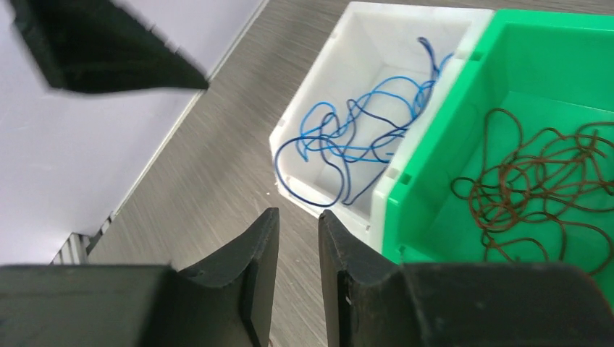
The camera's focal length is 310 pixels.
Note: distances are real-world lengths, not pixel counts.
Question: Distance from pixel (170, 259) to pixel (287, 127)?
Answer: 26.8 cm.

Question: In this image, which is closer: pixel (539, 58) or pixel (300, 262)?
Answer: Pixel (539, 58).

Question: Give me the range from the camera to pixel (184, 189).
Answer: 44.7 cm.

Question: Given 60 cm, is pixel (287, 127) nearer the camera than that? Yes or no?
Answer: Yes.

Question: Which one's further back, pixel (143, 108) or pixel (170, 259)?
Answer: Pixel (143, 108).

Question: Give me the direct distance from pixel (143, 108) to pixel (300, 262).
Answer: 43.2 cm.

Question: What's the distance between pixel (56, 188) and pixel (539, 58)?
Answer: 68.0 cm.

